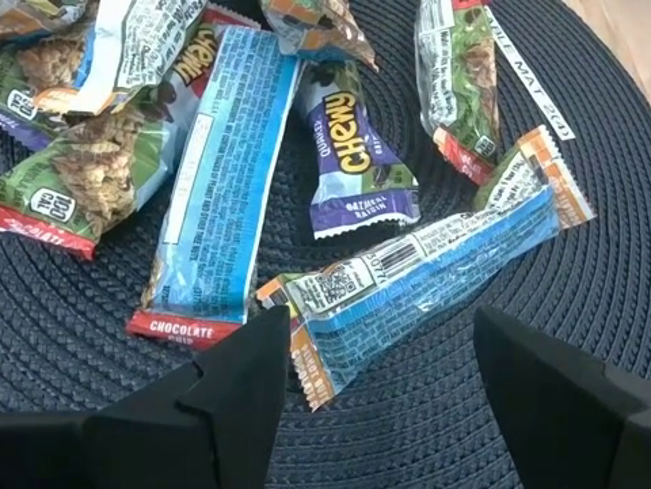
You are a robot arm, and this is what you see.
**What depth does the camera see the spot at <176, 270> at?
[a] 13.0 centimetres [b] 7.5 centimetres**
[a] 13.0 centimetres

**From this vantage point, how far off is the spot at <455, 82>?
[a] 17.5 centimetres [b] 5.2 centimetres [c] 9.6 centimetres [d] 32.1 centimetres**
[a] 17.5 centimetres

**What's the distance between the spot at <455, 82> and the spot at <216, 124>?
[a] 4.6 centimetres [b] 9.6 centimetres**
[b] 9.6 centimetres

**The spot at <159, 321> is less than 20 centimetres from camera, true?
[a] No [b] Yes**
[b] Yes

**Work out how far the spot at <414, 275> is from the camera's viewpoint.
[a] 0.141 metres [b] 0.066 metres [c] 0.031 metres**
[a] 0.141 metres

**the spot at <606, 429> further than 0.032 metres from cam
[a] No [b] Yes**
[b] Yes

